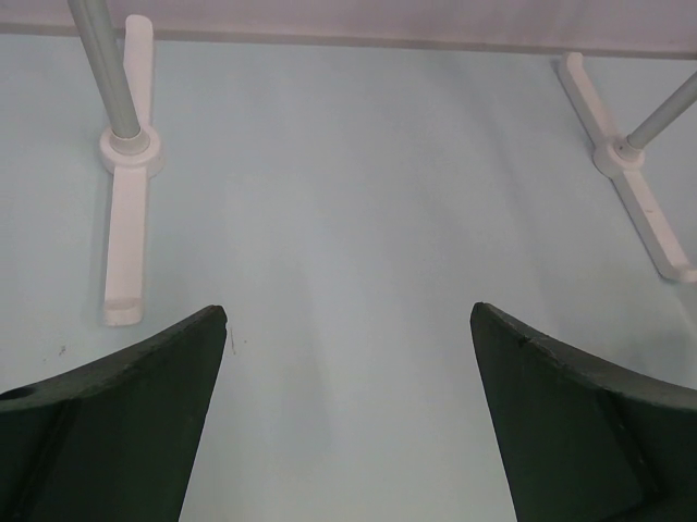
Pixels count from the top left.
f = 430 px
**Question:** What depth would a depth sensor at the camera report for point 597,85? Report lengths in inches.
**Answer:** It's about 25.7 inches away.

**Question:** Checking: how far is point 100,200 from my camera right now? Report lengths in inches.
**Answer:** I'd estimate 16.3 inches.

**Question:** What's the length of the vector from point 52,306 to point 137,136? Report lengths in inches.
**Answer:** 6.8 inches or so.

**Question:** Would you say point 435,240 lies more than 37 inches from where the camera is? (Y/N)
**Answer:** N

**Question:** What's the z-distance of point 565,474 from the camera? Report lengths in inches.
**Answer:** That's 3.4 inches.

